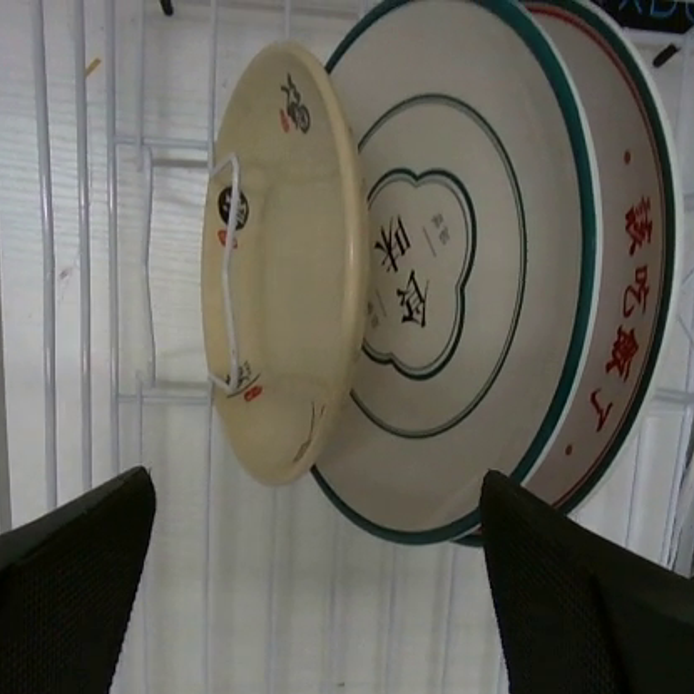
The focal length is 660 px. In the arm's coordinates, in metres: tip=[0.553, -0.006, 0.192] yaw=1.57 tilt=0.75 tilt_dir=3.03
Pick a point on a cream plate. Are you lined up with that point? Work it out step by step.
Cream plate: at (621, 101)
Spot straight below the gripper: (306, 435)
Gap right in the image ≈ 0.075 m
Gap up in the image ≈ 0.091 m
Image right, in the arm's axes = (cos(yaw), sin(yaw)) = (cos(1.57), sin(1.57)) = (0.001, 1.000)
Image up, in the arm's axes = (-sin(yaw), cos(yaw)) = (-1.000, 0.001)
Move = gap right × image right + gap up × image up = 0.075 × (0.001, 1.000) + 0.091 × (-1.000, 0.001) = (-0.091, 0.075) m
Target = tip + move = (0.553, -0.006) + (-0.091, 0.075) = (0.462, 0.069) m
Length of the move = √((-0.091)² + 0.075²) = 0.118 m
Lined up (within 0.02 m)? 0.118 ≥ 0.02, so no
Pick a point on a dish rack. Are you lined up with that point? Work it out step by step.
Dish rack: at (298, 644)
Spot straight below the gripper: (306, 435)
Gap right in the image ≈ 0.000 m
Gap up in the image ≈ -0.135 m
Image right, in the arm's axes = (cos(yaw), sin(yaw)) = (cos(1.57), sin(1.57)) = (0.001, 1.000)
Image up, in the arm's axes = (-sin(yaw), cos(yaw)) = (-1.000, 0.001)
Move = gap right × image right + gap up × image up = 0.000 × (0.001, 1.000) + (-0.135) × (-1.000, 0.001) = (0.135, 0.000) m
Target = tip + move = (0.553, -0.006) + (0.135, 0.000) = (0.688, -0.006) m
Length of the move = √(0.135² + 0.000²) = 0.135 m
Lined up (within 0.02 m)? 0.135 ≥ 0.02, so no
